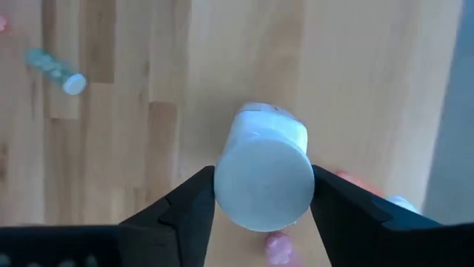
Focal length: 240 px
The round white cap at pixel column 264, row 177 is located 2.0 centimeters from the end effector's fingertips.
